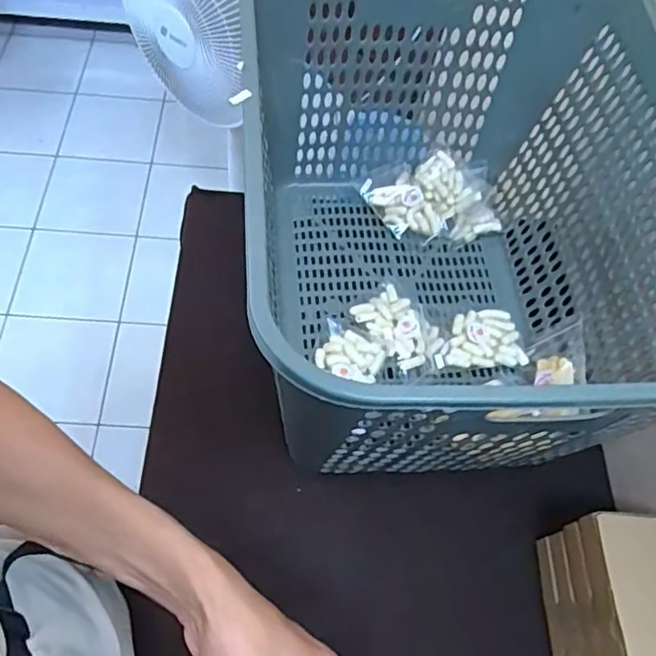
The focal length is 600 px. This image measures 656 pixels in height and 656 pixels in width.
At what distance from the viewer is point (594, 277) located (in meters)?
0.72

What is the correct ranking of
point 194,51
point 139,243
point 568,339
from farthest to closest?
1. point 139,243
2. point 194,51
3. point 568,339

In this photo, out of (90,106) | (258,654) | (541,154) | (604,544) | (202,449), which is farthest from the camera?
(90,106)

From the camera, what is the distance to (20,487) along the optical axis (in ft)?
1.14

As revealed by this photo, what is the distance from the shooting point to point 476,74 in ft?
2.68

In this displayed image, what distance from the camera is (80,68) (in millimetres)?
2153

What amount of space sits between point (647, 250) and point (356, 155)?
1.380ft

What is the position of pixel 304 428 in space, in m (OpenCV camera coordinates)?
(-0.028, 0.112, 0.661)

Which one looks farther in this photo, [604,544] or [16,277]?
[16,277]

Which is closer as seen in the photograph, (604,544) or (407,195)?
(604,544)

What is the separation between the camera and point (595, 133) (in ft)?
2.38

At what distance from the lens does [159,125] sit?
2067mm

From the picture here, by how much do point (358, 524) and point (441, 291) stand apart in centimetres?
34.1

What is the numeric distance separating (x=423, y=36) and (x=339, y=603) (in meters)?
0.70

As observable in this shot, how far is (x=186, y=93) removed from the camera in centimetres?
112.4

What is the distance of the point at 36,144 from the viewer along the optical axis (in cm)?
196.0

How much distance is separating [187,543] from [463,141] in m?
0.72

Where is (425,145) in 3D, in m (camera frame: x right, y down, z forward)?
(0.138, -0.265, 0.891)

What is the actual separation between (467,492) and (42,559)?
0.45 metres

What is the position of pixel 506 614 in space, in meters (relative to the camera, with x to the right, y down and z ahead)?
(0.194, 0.316, 0.663)

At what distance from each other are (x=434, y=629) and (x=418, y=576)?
0.192ft

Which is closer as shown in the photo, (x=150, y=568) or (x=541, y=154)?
(x=150, y=568)

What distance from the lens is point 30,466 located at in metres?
0.34
